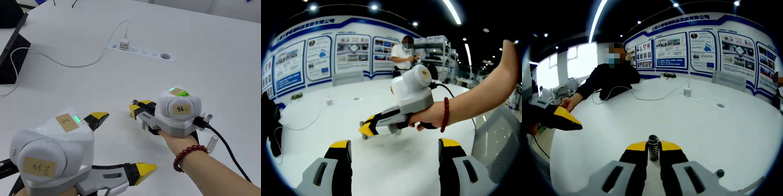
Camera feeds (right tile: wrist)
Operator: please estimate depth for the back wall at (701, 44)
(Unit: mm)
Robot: The depth is 1473 mm.
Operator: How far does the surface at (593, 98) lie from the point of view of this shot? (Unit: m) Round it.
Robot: Estimated at 0.44 m.
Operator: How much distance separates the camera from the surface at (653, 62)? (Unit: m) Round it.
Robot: Looks like 2.77 m.
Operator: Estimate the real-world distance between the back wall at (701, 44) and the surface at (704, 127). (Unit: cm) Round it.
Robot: Approximately 213 cm.
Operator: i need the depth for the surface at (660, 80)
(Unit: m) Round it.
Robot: The surface at (660, 80) sits about 0.82 m away.
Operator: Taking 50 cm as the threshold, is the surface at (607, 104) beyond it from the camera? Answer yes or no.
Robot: No
